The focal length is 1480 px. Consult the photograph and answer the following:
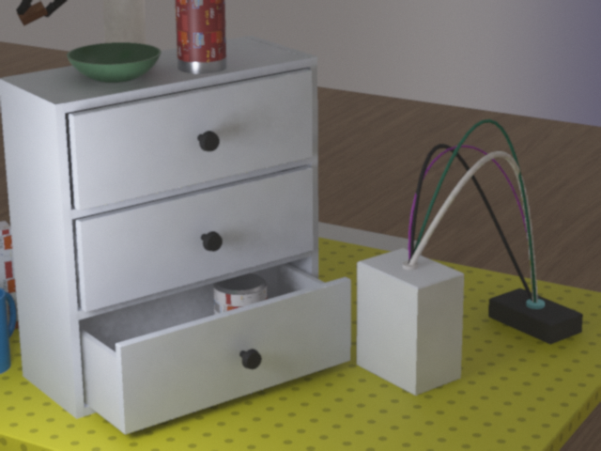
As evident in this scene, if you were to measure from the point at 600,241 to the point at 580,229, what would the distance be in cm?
12.3

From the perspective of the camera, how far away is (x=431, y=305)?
1978 mm

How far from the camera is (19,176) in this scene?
1941 mm

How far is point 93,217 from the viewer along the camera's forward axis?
1878 mm

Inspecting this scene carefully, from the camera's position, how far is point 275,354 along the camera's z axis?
6.557 feet

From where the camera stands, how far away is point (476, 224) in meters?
5.332

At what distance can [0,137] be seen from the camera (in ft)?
20.951

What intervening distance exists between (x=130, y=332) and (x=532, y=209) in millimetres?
3596

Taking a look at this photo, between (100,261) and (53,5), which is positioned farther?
(53,5)

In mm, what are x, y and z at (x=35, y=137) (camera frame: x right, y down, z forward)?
(-335, -111, 1875)

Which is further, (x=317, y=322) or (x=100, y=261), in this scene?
(x=317, y=322)

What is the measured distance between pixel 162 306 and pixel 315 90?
36.7cm

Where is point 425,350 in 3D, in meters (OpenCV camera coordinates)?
(0.169, 0.169, 1.996)

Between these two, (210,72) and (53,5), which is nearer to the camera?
(210,72)

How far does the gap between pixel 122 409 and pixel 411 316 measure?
402 mm

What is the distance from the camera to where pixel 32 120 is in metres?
1.871

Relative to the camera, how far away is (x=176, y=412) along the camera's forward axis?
6.316ft

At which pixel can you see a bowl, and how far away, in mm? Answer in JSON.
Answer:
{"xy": [114, 54], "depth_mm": 1971}
